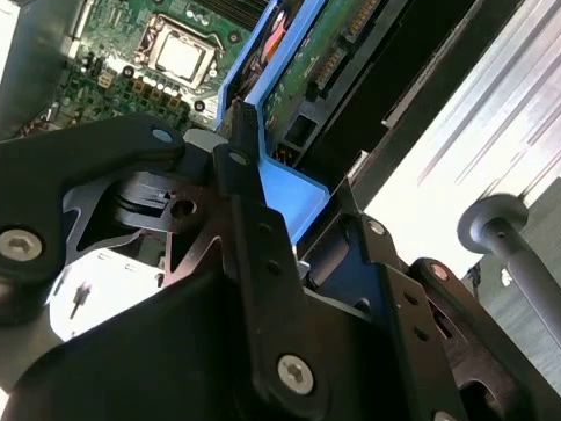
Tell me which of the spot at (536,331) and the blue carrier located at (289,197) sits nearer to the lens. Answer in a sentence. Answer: In the comparison between the spot at (536,331) and the blue carrier located at (289,197), the closer to the camera is the blue carrier located at (289,197).
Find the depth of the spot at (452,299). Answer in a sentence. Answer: From the lens, the spot at (452,299) is about 11.3 cm away.
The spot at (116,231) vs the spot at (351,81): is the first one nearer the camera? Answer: yes
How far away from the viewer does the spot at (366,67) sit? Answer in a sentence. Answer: The distance from the camera to the spot at (366,67) is 12.8 cm.
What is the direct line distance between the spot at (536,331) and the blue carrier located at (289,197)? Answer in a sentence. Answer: The distance of the spot at (536,331) from the blue carrier located at (289,197) is about 207.9 cm.
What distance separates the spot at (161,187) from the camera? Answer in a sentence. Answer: The camera is separated from the spot at (161,187) by 10.2 cm.
